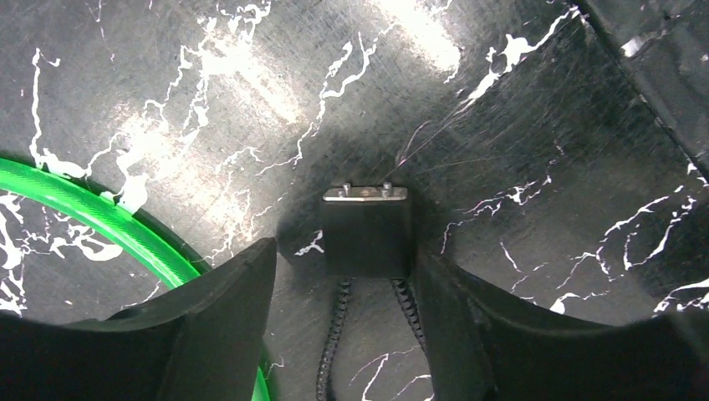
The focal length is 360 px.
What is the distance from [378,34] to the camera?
131 mm

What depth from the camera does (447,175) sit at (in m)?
0.143

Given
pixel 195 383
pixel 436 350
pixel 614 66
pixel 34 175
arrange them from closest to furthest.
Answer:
pixel 195 383 < pixel 436 350 < pixel 614 66 < pixel 34 175

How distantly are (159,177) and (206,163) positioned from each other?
0.075ft

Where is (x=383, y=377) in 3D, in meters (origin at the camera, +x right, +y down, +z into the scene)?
(0.017, 0.082, 0.170)

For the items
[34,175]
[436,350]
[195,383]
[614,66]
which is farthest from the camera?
[34,175]

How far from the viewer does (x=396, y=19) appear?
129 millimetres

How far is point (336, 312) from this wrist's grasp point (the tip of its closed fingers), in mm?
33

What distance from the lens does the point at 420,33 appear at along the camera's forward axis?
0.130 meters

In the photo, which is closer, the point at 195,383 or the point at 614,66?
the point at 195,383

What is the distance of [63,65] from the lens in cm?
14.4

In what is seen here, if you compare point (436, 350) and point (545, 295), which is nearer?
point (436, 350)

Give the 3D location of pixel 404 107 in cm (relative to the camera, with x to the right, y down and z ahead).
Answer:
(2.1, -3.7, 13.7)

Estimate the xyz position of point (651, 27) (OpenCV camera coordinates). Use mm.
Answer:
(105, -61, 124)

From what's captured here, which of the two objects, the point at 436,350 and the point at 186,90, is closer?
the point at 436,350

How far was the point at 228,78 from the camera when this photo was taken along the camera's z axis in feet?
0.459

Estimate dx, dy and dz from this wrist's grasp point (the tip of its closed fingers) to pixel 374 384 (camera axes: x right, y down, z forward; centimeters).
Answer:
(1.5, 6.9, 2.2)

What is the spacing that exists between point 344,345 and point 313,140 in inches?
3.72

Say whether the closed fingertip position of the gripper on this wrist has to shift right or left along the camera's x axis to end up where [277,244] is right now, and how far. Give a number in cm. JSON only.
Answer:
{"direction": "left", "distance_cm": 2.8}

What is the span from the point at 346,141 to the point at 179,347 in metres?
0.098

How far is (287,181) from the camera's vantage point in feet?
0.488

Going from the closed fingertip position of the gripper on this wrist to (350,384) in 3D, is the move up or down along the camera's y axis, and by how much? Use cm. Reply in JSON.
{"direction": "down", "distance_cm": 6.9}

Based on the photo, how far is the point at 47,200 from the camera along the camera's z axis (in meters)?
0.151

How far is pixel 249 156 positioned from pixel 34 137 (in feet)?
0.311

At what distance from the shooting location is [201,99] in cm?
14.3

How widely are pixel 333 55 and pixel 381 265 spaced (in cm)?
8.1

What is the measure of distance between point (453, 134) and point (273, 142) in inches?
2.77
